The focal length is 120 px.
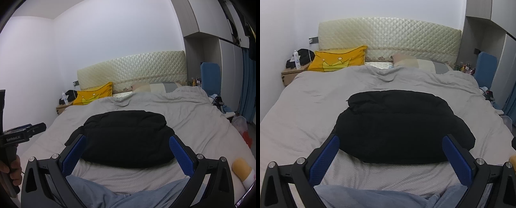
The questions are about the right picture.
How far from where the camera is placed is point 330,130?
0.51m

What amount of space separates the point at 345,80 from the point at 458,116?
0.78 meters

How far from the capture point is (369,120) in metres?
0.41

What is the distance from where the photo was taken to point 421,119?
411 millimetres

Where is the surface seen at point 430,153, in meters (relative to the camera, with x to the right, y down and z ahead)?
(0.144, 0.170, 0.376)

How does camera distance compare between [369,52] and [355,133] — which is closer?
[355,133]

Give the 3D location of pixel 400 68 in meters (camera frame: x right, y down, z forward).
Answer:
(0.100, -0.285, 0.956)

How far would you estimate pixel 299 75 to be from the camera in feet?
2.98

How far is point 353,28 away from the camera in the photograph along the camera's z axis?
1108 millimetres

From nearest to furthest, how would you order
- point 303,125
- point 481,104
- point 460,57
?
point 303,125 < point 481,104 < point 460,57

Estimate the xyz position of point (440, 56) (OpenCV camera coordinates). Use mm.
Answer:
(631, -580, 1306)

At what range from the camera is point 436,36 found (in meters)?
1.17

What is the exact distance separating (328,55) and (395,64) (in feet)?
2.40

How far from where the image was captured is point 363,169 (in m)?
0.40

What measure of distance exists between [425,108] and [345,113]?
310mm

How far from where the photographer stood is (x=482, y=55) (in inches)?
35.47

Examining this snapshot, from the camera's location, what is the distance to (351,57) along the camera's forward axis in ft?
3.65

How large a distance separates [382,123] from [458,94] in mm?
721

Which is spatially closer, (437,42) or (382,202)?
(382,202)

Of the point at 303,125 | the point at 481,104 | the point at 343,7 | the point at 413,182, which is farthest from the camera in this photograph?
the point at 343,7

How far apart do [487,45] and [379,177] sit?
1.84 m

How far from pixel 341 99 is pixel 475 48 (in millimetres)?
1749

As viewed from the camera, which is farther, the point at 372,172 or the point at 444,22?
the point at 444,22
